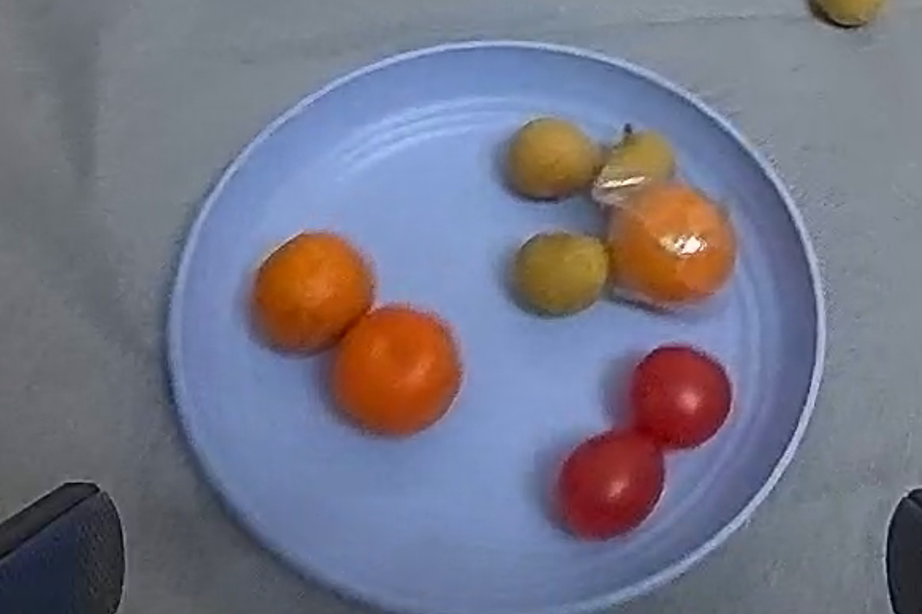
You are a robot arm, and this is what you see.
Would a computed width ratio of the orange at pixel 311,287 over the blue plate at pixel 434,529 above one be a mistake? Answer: yes
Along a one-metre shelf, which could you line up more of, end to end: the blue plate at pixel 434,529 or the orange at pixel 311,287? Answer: the orange
